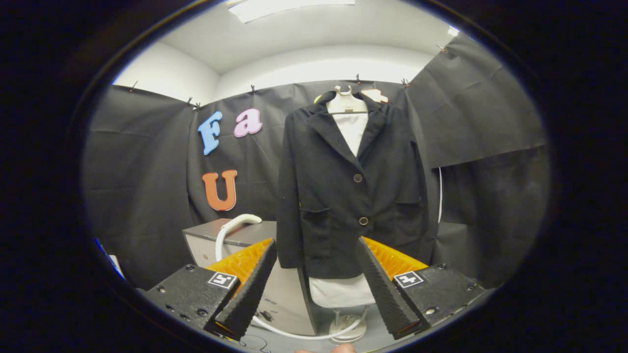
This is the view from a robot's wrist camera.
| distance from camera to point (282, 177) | 40cm |
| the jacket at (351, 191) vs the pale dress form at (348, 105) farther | the pale dress form |
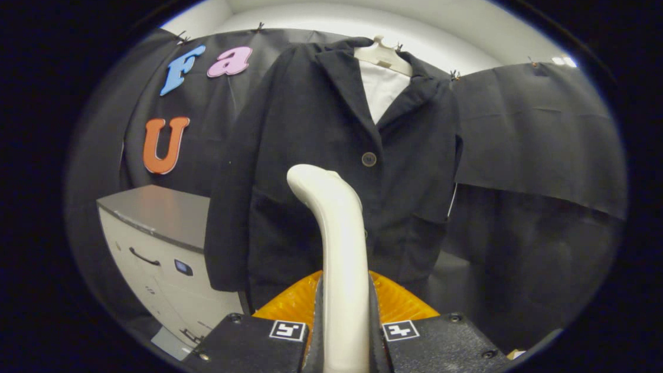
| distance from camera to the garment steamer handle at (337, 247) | 12cm |
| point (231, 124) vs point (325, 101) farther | point (231, 124) |
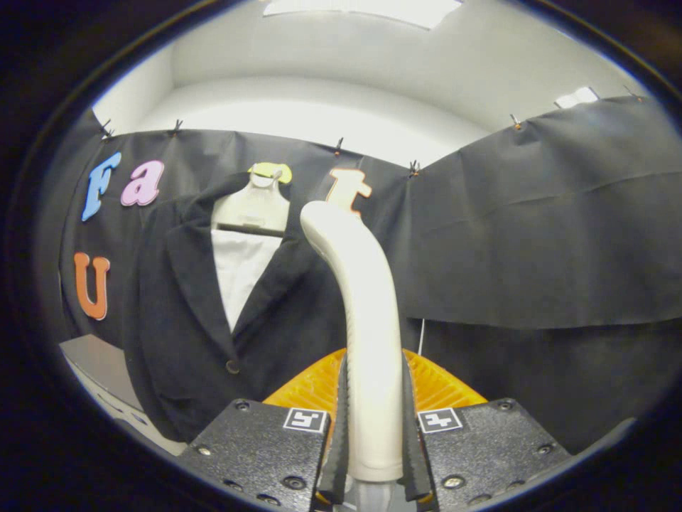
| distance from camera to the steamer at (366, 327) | 11cm |
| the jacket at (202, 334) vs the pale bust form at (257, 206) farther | the pale bust form |
